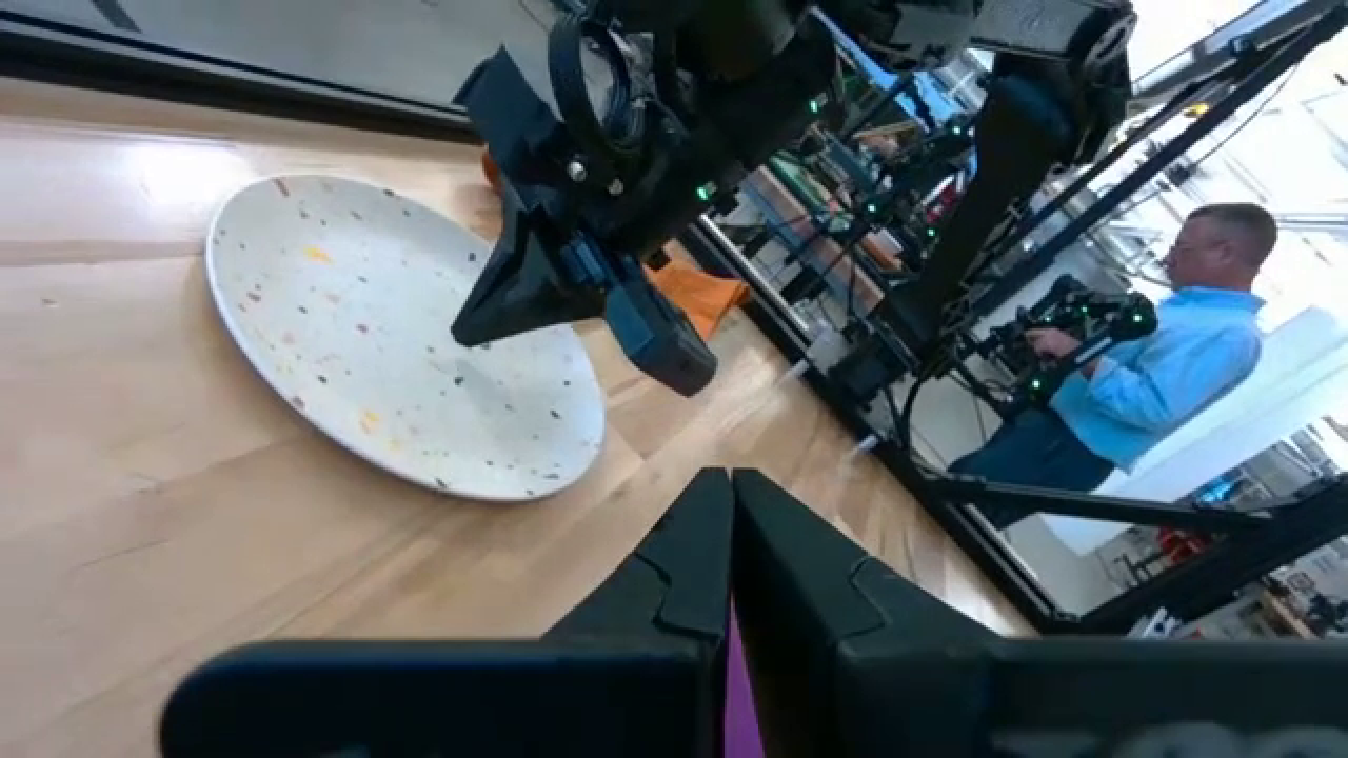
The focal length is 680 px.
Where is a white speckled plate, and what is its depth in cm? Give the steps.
Position in the image: (344, 266)
Edge pixels: (240, 194), (570, 482)
Size in the image = √((570 - 240)² + (482 - 194)²) = 438 px
Actual size ≈ 19.1 cm
Distance = focal length · actual size / size in the image = 680 · 19.1 / 438 = 29.7 cm
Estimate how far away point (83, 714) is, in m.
0.150
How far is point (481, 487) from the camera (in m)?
0.275
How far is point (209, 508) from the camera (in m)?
0.200
